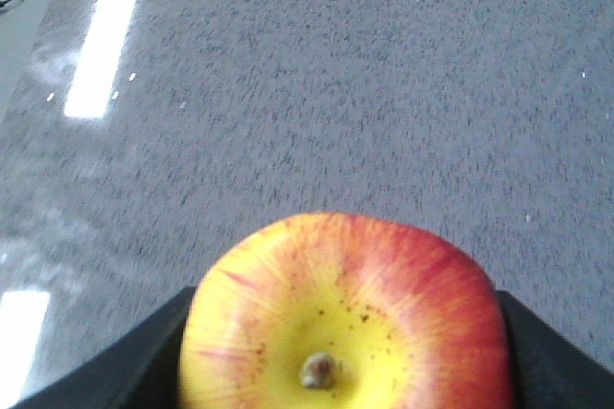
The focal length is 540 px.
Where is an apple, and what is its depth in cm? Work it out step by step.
Pixel: (345, 347)
Endpoints: (183, 342), (506, 342)
Apparent size = 506 - 183 = 323 px
Physical size ≈ 5.5 cm
Distance from the camera = focal length · physical size / apparent size = 540 · 5.5 / 323 = 9.2 cm
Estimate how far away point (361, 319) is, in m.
0.092
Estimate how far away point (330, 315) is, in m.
0.093
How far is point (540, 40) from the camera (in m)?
0.502
